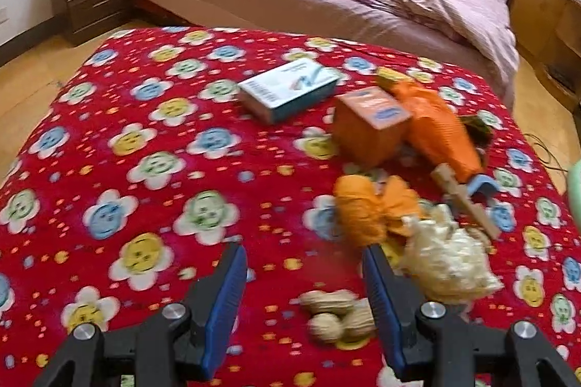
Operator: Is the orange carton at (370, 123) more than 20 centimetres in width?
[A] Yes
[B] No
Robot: [B] No
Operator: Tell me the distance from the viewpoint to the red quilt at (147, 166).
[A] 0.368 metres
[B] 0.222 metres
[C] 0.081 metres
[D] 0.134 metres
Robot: [B] 0.222 metres
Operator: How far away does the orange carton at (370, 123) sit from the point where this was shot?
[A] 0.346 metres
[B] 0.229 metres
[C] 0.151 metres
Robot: [B] 0.229 metres
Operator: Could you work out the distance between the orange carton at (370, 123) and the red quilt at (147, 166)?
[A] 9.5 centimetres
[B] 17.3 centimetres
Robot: [B] 17.3 centimetres
